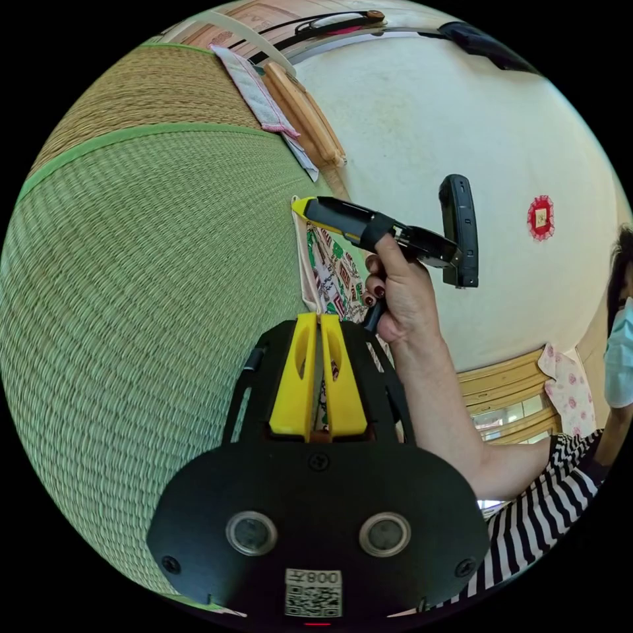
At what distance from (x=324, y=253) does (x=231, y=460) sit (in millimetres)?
381

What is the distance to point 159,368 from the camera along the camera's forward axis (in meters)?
0.087

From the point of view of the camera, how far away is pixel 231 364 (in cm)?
14.0

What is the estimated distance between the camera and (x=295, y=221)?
0.931 ft

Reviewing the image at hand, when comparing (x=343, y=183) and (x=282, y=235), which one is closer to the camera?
(x=282, y=235)

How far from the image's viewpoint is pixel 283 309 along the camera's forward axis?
22.0 cm

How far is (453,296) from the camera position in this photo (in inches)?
50.86

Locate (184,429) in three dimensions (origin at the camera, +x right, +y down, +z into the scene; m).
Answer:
(-0.087, 0.070, 0.089)

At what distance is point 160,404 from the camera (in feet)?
0.266

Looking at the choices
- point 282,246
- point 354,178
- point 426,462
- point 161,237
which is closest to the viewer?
point 426,462

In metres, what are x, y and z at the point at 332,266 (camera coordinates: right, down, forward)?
(0.031, -0.123, 0.399)

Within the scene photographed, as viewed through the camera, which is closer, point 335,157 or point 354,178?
point 335,157

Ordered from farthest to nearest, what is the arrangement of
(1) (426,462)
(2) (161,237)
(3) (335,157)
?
(3) (335,157) > (2) (161,237) > (1) (426,462)

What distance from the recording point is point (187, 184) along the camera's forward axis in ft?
0.380

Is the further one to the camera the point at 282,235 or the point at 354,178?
the point at 354,178

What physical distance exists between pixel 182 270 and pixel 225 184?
0.126 m

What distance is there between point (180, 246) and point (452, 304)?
5.803ft

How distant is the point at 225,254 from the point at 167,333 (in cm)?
9.3

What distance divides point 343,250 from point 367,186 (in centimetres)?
65.3

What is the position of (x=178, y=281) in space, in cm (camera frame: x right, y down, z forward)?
(-10.2, -3.0, 11.0)

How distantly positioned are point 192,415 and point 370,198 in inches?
44.61

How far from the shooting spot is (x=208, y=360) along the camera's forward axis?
0.400 ft

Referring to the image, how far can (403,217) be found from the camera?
0.906m
